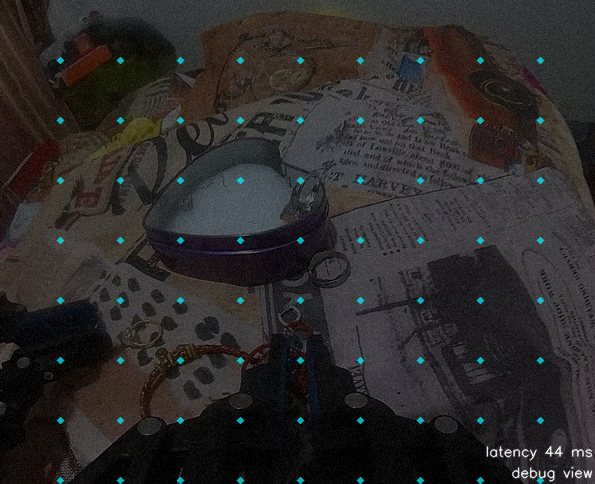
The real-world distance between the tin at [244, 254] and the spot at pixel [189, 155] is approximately 0.205m.
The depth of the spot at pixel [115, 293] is 0.149m.
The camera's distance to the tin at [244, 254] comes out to 0.137m.
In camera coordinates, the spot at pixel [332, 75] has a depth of 0.415m.
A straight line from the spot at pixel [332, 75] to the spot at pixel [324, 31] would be 0.213m long.
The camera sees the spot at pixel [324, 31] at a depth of 0.512m.
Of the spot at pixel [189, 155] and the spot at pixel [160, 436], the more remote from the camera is the spot at pixel [189, 155].
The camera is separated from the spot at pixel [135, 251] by 0.174m.
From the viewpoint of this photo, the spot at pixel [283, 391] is 0.080m away.
